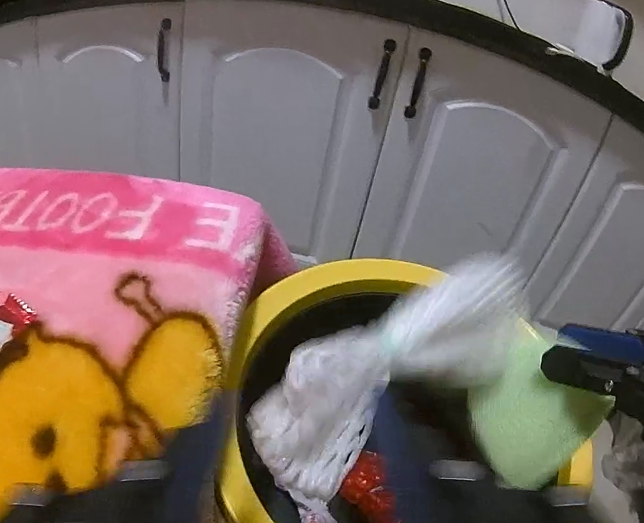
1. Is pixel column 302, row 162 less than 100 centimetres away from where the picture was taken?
yes
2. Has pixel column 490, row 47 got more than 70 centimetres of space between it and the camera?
no
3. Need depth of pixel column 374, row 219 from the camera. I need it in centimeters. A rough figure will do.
76 centimetres
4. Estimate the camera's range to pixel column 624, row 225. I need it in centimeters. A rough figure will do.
63 centimetres
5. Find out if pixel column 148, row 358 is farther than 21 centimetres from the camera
no
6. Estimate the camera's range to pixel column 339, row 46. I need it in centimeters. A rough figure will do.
57 centimetres
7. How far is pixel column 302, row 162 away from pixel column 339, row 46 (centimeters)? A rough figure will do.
23 centimetres
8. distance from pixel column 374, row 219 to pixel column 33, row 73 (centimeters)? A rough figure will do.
86 centimetres
